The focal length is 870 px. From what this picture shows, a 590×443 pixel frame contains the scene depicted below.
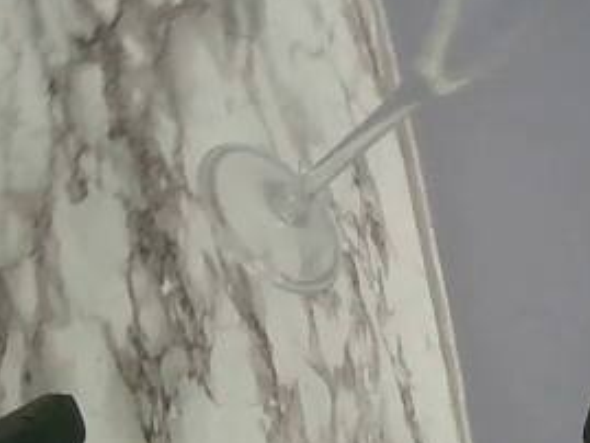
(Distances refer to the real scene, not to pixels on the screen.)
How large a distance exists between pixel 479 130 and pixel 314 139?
0.193 metres

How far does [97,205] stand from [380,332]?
24.8 centimetres

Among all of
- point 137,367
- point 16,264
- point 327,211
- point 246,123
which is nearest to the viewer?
point 16,264

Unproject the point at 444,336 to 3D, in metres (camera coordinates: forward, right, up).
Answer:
(0.651, 0.115, -0.088)

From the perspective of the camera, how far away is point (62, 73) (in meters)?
0.367

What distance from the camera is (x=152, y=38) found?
0.429 meters

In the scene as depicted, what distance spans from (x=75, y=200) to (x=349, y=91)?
0.308m

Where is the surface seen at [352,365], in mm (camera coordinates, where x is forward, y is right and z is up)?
(505, 34, -85)

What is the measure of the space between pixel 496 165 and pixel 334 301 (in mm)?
230

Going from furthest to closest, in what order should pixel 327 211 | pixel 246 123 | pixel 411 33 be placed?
pixel 411 33 → pixel 327 211 → pixel 246 123

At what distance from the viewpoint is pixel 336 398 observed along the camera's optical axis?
47.8 cm

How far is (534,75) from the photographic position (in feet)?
2.191

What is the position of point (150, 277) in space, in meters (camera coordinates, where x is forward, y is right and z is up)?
(0.375, -0.061, -0.024)

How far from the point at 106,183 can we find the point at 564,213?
39.0 centimetres

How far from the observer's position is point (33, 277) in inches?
12.61

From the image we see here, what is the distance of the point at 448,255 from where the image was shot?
0.685 metres

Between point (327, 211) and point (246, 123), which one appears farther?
point (327, 211)

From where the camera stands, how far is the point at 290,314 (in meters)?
0.463

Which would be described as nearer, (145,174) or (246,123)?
(145,174)

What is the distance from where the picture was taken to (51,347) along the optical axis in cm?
31.7

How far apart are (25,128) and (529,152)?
42.8 cm

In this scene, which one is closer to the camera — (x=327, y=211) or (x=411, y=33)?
(x=327, y=211)

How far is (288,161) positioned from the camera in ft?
1.681
